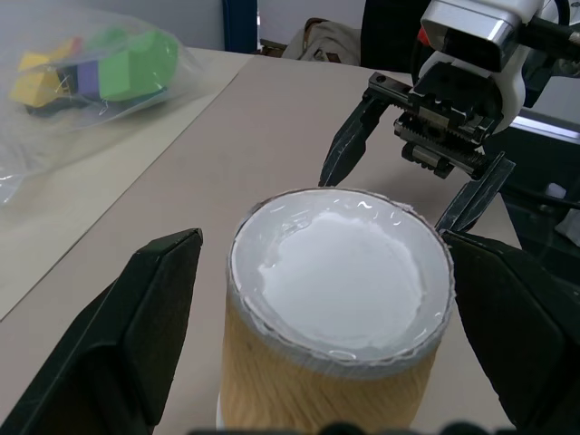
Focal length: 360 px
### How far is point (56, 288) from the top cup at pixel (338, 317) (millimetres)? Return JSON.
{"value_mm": 273}

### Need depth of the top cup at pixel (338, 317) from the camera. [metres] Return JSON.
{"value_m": 0.069}

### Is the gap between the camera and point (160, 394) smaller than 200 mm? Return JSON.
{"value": true}

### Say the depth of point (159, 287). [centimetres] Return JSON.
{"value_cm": 7.0}

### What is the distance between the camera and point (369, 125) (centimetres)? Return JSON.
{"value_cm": 23.0}

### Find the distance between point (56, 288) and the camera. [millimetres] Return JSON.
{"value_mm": 267}

